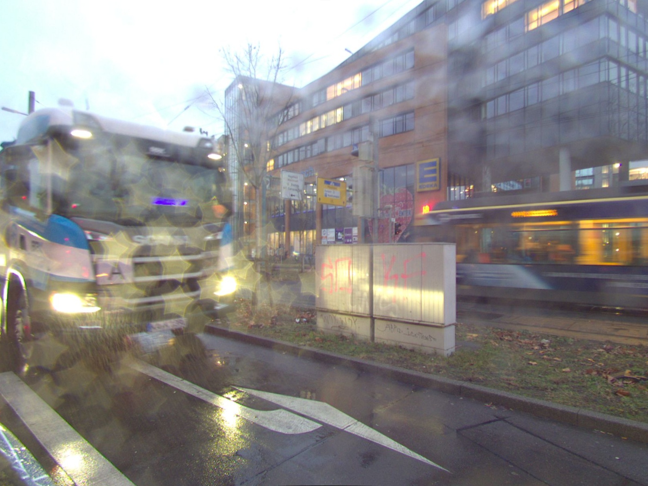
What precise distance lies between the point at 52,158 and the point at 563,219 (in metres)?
11.6

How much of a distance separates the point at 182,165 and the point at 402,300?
4120mm

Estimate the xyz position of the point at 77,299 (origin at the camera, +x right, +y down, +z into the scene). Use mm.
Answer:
(-2888, 647, 4778)

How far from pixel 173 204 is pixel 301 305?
21.1ft

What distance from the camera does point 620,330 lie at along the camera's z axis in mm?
10053

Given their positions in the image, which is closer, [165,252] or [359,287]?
[165,252]

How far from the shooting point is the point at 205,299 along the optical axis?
19.0ft

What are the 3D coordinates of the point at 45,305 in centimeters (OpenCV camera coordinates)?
(-310, 68, 454)

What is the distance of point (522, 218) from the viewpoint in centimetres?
1164

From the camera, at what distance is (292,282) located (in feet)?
71.2

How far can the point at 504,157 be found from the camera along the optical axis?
120 feet

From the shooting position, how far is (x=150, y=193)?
640cm

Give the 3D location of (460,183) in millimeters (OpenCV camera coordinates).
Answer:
(15255, -6458, 45026)

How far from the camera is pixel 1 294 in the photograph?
573cm

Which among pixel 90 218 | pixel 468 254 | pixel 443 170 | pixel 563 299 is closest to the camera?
pixel 90 218

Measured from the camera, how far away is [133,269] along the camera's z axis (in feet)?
16.7

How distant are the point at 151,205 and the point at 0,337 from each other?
13.3 feet

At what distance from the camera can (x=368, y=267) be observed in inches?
239

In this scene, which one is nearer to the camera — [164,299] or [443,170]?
[164,299]

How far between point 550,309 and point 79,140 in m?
11.5

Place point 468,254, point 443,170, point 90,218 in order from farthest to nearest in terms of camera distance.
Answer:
point 443,170, point 468,254, point 90,218

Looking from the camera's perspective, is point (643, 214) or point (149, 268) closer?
point (149, 268)

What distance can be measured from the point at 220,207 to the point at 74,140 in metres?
2.17
